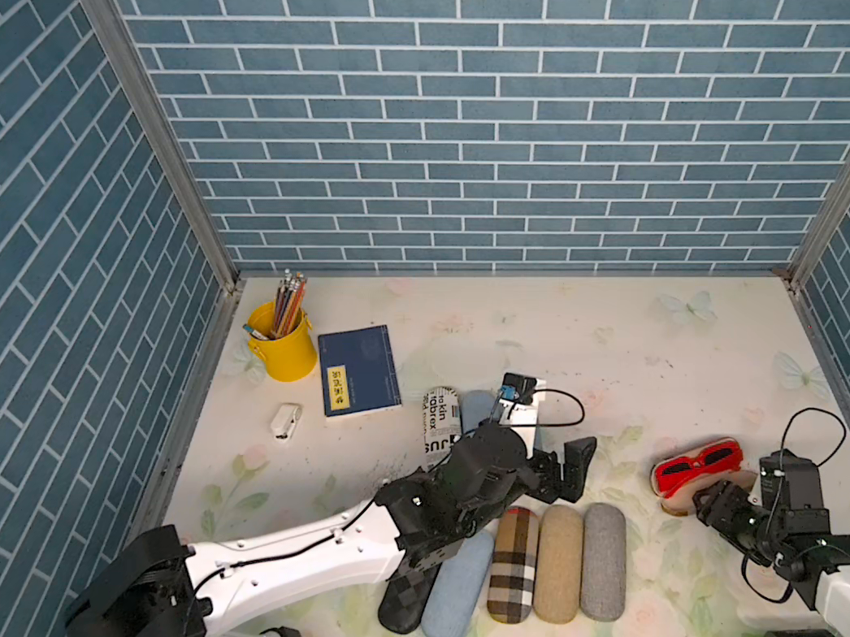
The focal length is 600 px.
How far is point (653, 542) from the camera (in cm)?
88.7
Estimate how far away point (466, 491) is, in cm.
57.1
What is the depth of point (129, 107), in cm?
94.3
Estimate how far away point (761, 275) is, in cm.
128.3
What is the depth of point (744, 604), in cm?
83.6
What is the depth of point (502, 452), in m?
0.580
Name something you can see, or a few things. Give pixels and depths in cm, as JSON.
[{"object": "grey case tortoise sunglasses", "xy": [604, 525], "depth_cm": 86.8}, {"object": "beige case purple glasses", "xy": [560, 573], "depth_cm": 82.0}, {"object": "coloured pencils bundle", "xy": [288, 296], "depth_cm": 98.2}, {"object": "dark blue book", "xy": [360, 370], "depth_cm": 107.5}, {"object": "yellow pencil cup", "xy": [289, 356], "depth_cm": 100.4}]
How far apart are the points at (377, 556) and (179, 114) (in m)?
0.832
